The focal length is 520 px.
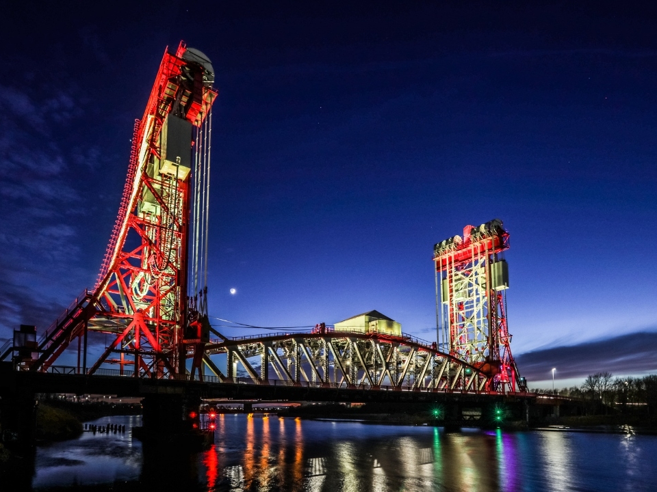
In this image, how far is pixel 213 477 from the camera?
34.9 m

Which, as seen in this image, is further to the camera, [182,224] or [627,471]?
[182,224]

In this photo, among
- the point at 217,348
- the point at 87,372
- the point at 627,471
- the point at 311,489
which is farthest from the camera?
the point at 217,348

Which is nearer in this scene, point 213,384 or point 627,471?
point 627,471

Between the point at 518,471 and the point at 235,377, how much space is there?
2968 cm

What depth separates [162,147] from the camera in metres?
54.2

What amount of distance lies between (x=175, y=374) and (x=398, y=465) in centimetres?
2275

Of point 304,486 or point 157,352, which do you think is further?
point 157,352

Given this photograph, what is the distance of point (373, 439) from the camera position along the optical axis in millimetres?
72503

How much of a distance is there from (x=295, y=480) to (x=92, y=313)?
27550mm

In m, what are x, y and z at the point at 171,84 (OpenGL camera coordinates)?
(-17.24, 17.77, -57.29)

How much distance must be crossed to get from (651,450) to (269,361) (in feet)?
135

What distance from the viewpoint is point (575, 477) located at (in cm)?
3634

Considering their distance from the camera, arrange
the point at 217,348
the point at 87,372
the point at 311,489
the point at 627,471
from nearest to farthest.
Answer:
the point at 311,489
the point at 627,471
the point at 87,372
the point at 217,348

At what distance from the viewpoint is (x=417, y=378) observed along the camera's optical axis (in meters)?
78.8

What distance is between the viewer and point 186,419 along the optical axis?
1949 inches

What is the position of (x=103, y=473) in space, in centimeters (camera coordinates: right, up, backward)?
(-1602, -1627, -3721)

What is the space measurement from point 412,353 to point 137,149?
149 ft

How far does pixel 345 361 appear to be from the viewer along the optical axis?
7416 centimetres

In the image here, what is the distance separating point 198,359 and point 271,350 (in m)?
9.91

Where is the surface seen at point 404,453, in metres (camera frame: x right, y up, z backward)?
(7.65, -20.82, -52.05)

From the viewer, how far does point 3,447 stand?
39508mm

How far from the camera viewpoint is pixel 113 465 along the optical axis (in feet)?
138
